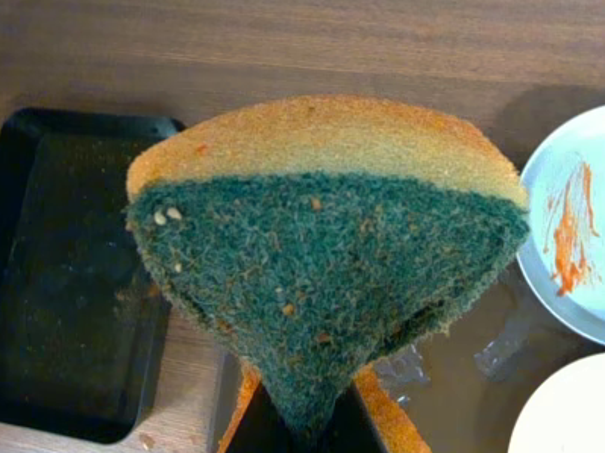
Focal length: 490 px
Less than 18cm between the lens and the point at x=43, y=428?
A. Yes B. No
B
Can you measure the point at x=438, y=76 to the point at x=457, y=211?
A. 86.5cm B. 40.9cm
B
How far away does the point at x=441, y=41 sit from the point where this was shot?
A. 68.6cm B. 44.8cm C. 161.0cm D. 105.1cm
B
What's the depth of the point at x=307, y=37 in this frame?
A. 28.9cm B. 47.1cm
B
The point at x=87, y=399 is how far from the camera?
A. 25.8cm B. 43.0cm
B
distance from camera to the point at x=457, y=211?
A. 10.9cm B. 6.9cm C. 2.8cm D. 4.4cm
B
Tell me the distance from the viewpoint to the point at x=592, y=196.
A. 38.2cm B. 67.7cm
A
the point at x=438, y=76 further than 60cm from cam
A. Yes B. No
B
